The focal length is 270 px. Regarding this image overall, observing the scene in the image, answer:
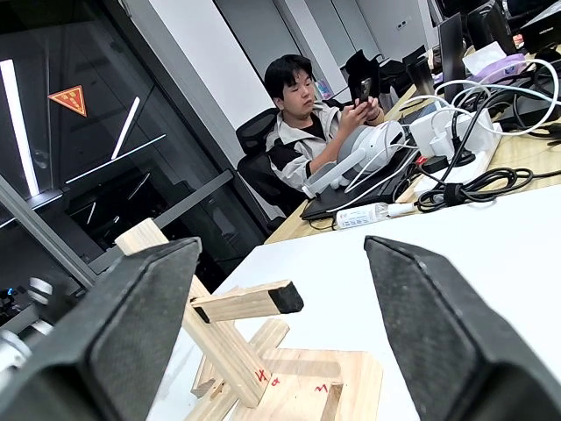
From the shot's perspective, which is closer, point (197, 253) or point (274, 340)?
point (197, 253)

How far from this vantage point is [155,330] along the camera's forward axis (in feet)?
0.231

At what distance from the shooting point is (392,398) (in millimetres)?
213

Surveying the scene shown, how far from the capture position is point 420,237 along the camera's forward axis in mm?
376

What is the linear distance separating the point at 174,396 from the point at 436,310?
447 millimetres

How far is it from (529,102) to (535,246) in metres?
0.396

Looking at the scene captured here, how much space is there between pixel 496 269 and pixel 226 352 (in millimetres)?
282

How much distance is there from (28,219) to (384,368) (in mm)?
1484

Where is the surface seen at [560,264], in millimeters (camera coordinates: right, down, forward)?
(249, 33, 232)

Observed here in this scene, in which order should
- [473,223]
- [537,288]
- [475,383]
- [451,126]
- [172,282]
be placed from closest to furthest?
1. [475,383]
2. [172,282]
3. [537,288]
4. [473,223]
5. [451,126]

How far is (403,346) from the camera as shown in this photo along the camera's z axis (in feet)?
0.245

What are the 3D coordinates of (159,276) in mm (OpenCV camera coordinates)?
(-33, 14, 73)

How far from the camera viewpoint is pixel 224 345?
0.270 meters

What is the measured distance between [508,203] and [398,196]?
0.203 metres

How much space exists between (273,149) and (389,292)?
1.110 meters

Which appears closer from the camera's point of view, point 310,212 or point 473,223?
point 473,223

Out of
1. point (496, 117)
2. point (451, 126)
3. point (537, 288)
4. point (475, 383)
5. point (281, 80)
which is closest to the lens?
point (475, 383)

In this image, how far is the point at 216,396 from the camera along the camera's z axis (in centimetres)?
31.2

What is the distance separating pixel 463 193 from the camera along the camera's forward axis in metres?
0.376

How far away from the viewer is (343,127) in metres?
0.957

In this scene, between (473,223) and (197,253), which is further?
(473,223)

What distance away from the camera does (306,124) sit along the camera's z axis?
1148mm

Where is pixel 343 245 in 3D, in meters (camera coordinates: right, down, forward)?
(0.115, 0.033, 0.481)
